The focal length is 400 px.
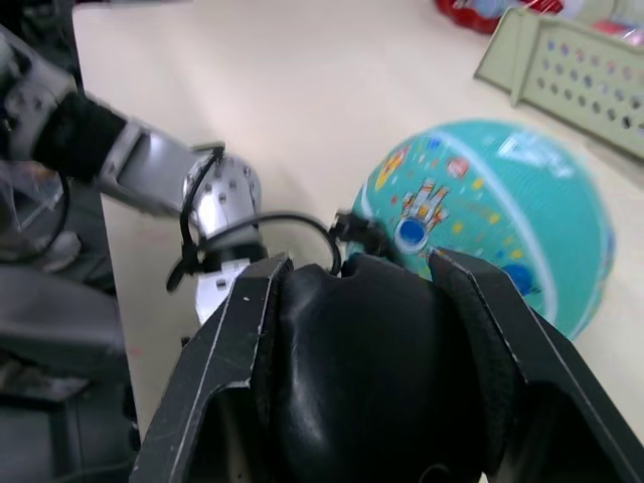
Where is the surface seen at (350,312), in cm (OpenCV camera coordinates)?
(0.5, 1.4, 7.3)

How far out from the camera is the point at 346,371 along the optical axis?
0.218 feet

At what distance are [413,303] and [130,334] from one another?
30.0cm

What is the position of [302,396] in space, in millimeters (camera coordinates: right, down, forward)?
(-3, 26, 64)

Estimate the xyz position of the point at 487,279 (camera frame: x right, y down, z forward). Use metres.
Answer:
(0.031, 0.008, 0.073)

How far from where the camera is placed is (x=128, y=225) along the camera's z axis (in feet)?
1.25

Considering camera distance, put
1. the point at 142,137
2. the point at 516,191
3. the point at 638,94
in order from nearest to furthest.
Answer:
the point at 516,191, the point at 142,137, the point at 638,94

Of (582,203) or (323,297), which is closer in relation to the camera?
(323,297)

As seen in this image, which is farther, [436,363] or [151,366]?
[151,366]

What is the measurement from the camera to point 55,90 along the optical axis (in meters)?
0.26

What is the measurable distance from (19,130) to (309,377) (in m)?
0.28

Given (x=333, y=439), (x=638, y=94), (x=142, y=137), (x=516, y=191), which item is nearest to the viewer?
(x=333, y=439)

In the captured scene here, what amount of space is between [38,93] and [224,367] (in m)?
0.28

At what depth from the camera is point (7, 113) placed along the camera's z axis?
245 mm

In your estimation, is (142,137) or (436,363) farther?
(142,137)

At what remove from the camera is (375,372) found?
0.07 meters

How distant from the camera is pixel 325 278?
0.265 feet

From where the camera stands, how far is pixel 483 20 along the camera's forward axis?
25.34 inches

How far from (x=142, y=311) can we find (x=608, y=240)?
341mm

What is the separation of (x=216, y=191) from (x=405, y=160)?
0.449 feet

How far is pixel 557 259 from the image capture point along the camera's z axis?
209 millimetres

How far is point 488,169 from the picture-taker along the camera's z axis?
22.2 cm
